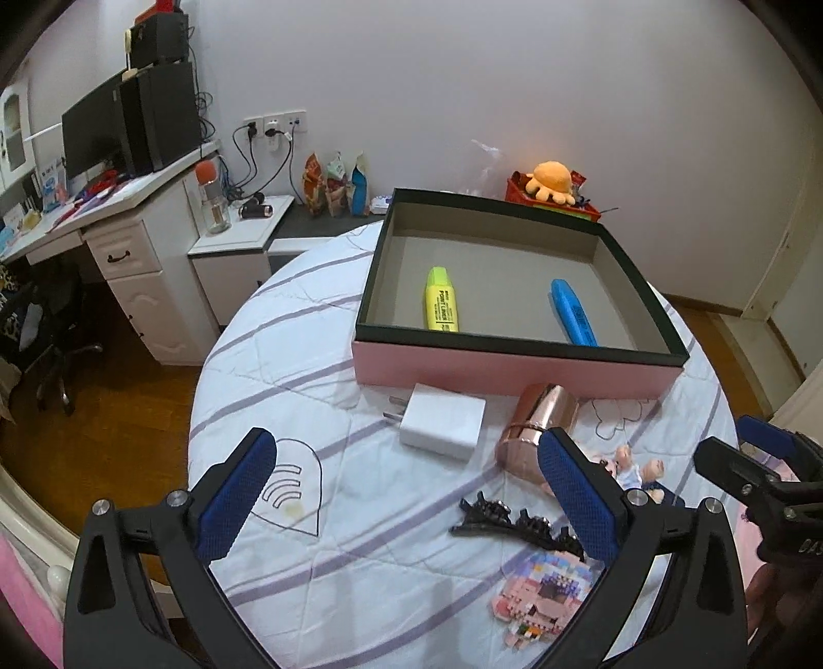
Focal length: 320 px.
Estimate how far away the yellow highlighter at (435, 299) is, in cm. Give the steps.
True size ≈ 2.8 cm
Edges: (424, 301), (455, 298)
Apparent size = √((455 − 424)² + (301 − 298)²) = 31 px
Depth = focal length × true size ÷ apparent size = 320 × 2.8 ÷ 31 = 28.9 cm
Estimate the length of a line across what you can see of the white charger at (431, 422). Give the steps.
True size ≈ 4.2 cm
Edges: (425, 449), (440, 389)
Apparent size = √((440 − 425)² + (449 − 389)²) = 62 px
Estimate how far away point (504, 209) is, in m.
0.355
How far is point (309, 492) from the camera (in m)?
0.174
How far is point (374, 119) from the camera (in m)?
0.922
